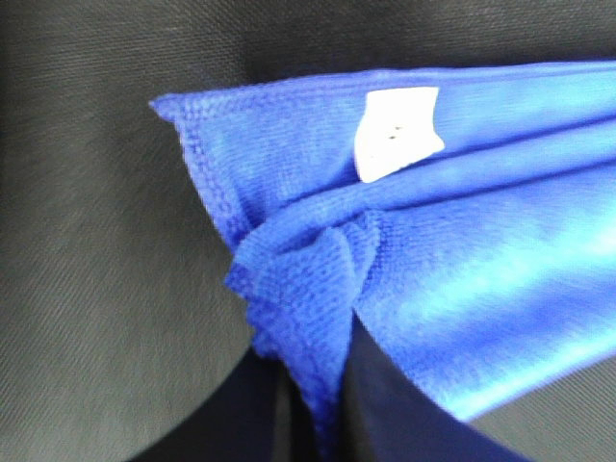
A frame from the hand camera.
Query: How distant is pixel [564, 435] from pixel [191, 201], in mm?
Result: ~214 millimeters.
Query: Estimate the camera's range to pixel [580, 424]. Report lengths in mm.
Result: ~237 millimeters.
Query: Taking depth into account, what's the distance between pixel [56, 98] and pixel [172, 149], in mm?
Result: ~46 millimeters.
Query: Where along the depth axis is pixel [56, 98], counting from the camera, in mm?
Result: ~183 millimeters.
Query: Is pixel [191, 201] out past 99 millimeters from the camera?
Result: Yes.
Query: Q: distance between pixel [179, 320] and pixel [159, 397], in mm?
Result: ~41 millimeters.
Query: Say the depth of pixel [172, 149]. Report lengths in mm.
Result: ~191 millimeters.
Query: How much distance separates the camera from pixel [159, 397], in mm?
Result: ~220 millimeters.
